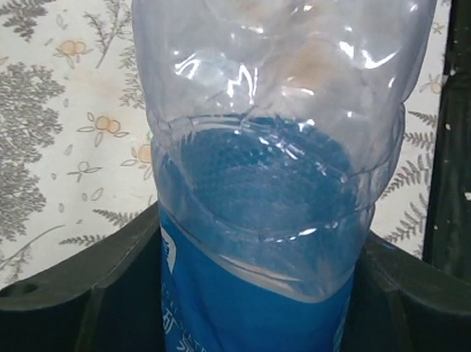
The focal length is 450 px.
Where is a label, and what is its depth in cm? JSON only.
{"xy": [252, 351], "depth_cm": 8.8}
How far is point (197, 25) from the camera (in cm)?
7.5
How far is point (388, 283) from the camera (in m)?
0.081
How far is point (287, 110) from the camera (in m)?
0.075
